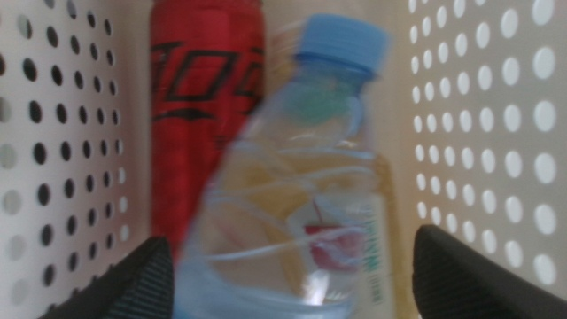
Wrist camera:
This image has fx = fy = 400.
tool tip to the white perforated plastic basket near (75,74) along axis - 5.9 centimeters
in-plane offset from the gripper axis to the white perforated plastic basket near (75,74) - 8.5 centimeters left, 4.6 centimeters up
fingertips → the bottle near (268,266) - 5.4 centimeters
